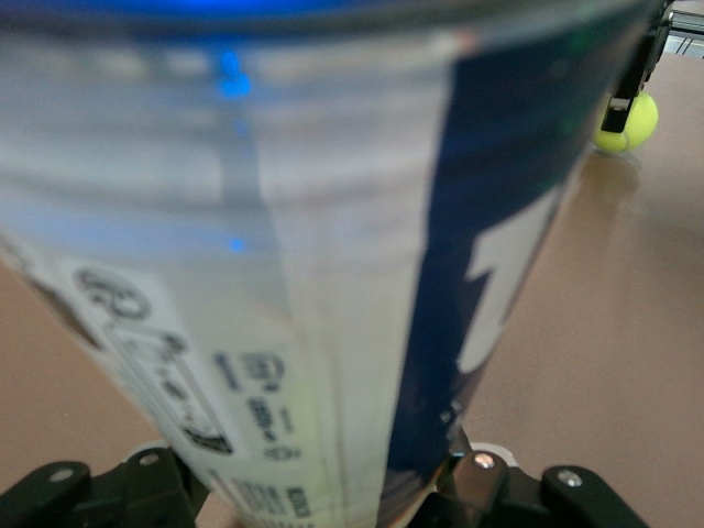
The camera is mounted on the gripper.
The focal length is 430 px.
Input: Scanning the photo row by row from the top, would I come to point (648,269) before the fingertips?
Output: yes
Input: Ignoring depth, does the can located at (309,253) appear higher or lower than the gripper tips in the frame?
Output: higher
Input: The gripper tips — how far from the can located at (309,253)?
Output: roughly 12.7 centimetres
